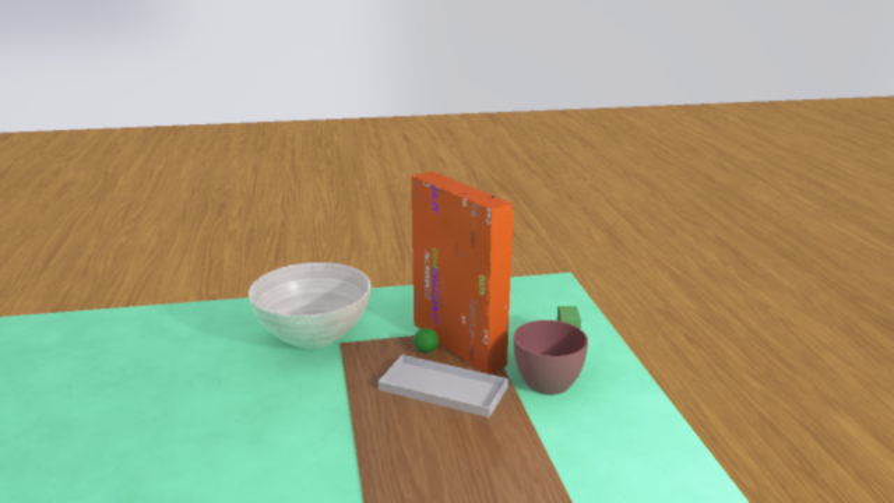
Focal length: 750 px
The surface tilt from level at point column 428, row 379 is 0 degrees.
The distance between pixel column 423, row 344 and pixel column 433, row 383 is 0.068 m.
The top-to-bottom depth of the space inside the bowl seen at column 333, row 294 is 0.074 m.
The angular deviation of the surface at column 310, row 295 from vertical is 36 degrees.
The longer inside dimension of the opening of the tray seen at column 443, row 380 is 0.144 m.
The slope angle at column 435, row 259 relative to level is 90 degrees.
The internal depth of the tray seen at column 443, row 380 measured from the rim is 0.011 m.
